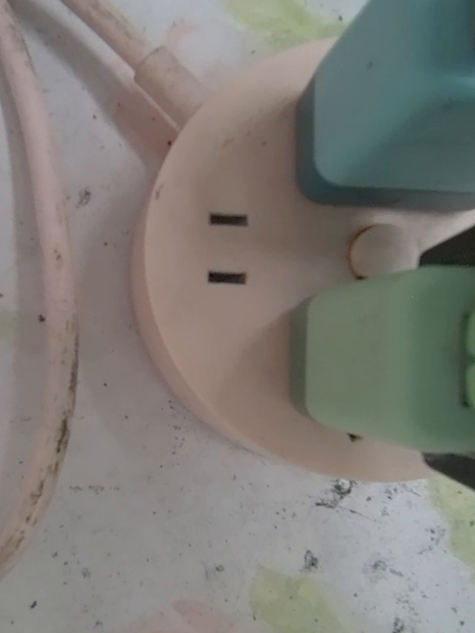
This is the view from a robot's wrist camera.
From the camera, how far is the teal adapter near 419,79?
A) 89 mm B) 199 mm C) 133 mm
A) 89 mm
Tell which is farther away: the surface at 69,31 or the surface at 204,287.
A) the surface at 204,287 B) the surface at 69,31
B) the surface at 69,31
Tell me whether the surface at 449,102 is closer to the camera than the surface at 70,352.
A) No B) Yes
B) Yes
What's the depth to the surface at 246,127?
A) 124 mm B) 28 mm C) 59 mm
A) 124 mm
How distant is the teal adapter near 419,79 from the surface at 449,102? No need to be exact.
5 mm
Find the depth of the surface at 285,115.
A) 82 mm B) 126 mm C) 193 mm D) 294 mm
B) 126 mm
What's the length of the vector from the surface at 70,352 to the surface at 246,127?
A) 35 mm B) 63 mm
B) 63 mm
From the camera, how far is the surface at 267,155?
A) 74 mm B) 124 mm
B) 124 mm
